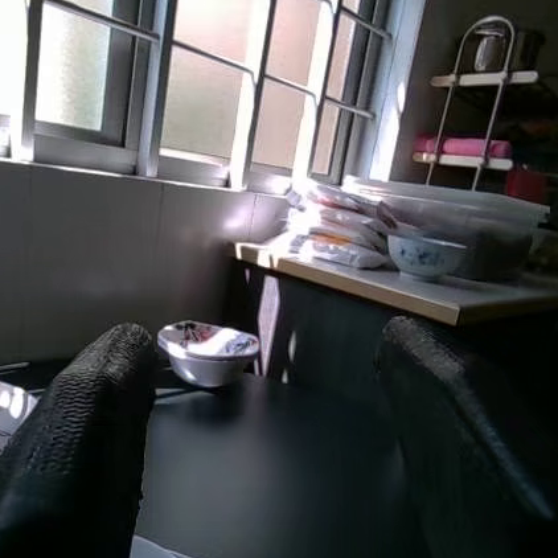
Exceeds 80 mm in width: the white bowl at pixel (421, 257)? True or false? false
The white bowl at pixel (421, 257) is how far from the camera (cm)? 78.5
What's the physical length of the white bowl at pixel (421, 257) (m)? 0.101
